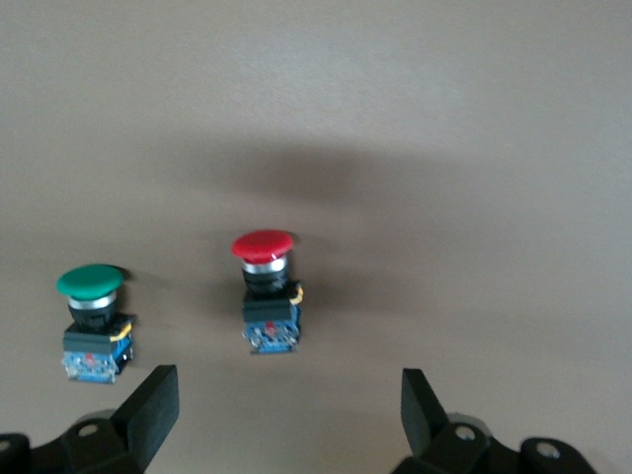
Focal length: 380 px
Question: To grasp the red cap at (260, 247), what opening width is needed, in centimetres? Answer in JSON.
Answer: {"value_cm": 3.7}

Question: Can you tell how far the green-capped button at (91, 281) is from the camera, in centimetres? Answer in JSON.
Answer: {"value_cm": 24.7}

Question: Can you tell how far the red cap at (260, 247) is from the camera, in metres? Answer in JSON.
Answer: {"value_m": 0.236}

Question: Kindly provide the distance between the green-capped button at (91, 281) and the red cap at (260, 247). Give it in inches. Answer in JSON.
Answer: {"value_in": 4.5}

